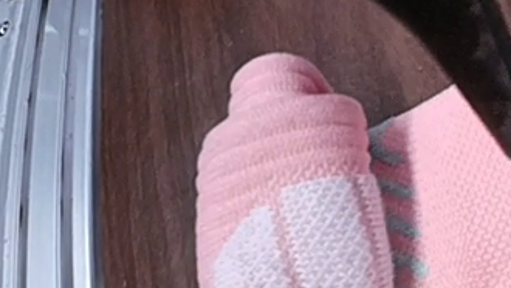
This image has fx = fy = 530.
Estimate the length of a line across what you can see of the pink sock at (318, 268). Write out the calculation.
Actual span: about 3.5 cm
Opposite edges: (198, 268), (390, 268)
Span in pixels = 390 - 198 = 192 px
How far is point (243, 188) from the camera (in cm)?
9.5
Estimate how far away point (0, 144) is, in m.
0.236
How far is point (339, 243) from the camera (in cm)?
8.8
